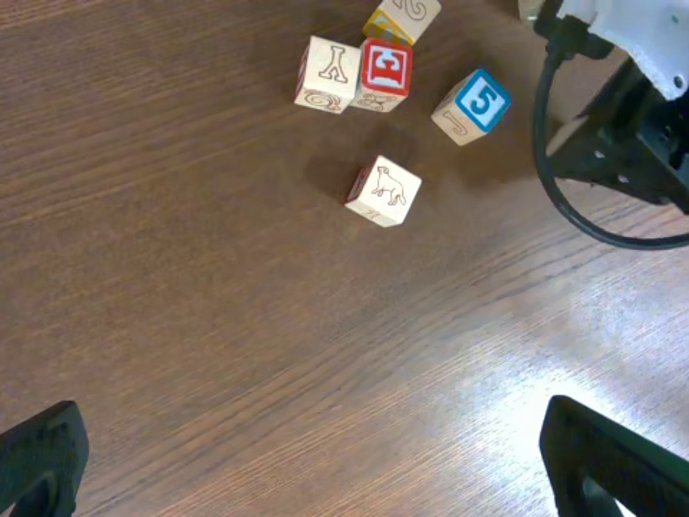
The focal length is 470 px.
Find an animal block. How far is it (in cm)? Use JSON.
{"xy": [383, 190], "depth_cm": 26.8}
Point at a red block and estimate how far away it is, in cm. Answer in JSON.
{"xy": [386, 76], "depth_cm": 27.0}
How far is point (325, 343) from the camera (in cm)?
29.0
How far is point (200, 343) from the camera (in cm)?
27.3
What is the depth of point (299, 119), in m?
0.289
